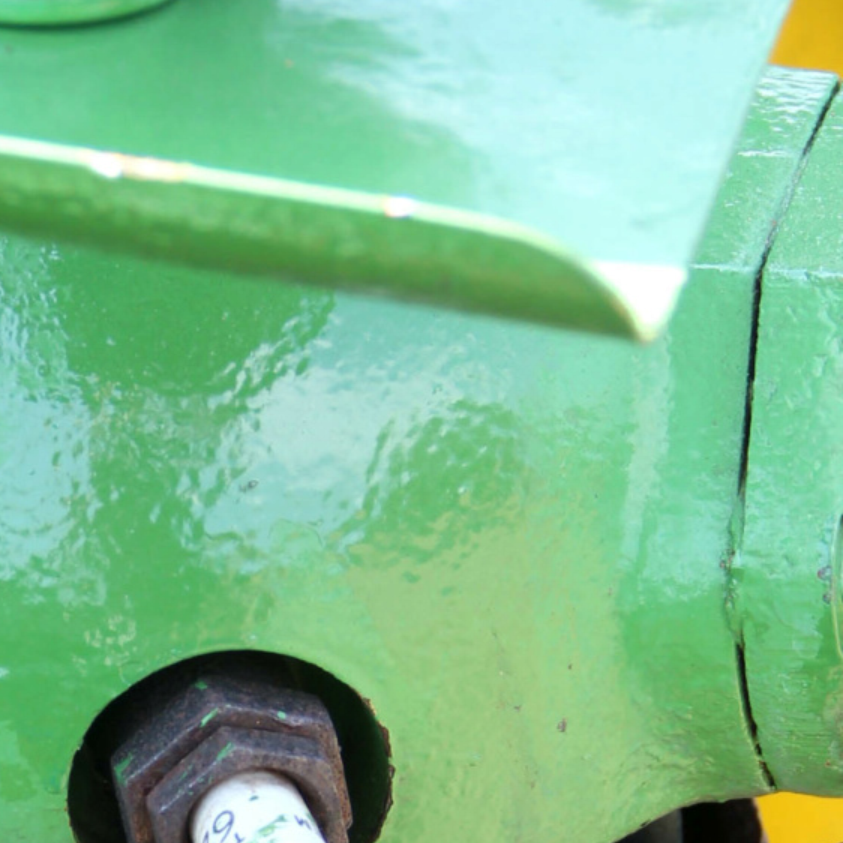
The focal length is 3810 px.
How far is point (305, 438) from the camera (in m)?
0.614
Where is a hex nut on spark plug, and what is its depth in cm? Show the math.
Position in the image: (215, 755)
Edges: (125, 834), (317, 698)
Apparent size = sqrt((317 - 125)**2 + (834 - 698)**2) = 235 px
Physical size ~ 3.8 cm
Depth = focal length * physical size / apparent size = 3810 * 3.8 / 235 = 61.6 cm
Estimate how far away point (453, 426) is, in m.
0.621
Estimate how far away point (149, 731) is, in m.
0.624
